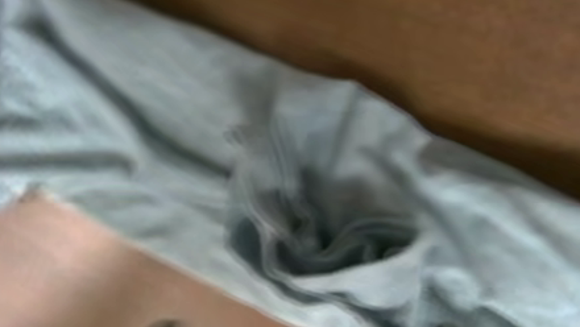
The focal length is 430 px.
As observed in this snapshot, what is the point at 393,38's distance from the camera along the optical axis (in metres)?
0.22

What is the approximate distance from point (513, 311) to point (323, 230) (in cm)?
9.3

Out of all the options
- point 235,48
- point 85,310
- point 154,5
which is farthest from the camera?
point 85,310

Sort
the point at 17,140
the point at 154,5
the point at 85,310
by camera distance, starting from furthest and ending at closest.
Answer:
1. the point at 85,310
2. the point at 17,140
3. the point at 154,5

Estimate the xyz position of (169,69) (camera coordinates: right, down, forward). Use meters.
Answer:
(-0.069, -0.054, 0.250)

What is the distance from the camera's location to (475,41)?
20.5 cm

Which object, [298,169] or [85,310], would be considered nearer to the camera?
[298,169]

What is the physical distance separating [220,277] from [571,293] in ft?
0.64

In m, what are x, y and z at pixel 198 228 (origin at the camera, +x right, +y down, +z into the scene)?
(-0.059, 0.043, 0.277)

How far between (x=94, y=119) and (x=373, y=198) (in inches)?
7.28

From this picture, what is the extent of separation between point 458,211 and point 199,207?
0.15 meters

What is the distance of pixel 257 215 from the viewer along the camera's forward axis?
21.3 cm

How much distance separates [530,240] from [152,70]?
0.707 feet

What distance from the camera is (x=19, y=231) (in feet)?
1.19

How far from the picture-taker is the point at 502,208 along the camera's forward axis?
0.18m

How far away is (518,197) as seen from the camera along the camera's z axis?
0.18 metres

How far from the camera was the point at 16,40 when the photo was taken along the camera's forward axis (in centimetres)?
28.4

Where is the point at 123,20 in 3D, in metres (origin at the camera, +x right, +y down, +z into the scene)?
(-0.097, -0.083, 0.256)

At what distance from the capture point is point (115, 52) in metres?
0.26

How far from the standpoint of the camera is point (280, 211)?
0.704 ft

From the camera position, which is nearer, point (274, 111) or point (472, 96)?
point (472, 96)

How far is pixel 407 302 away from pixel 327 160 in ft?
0.26
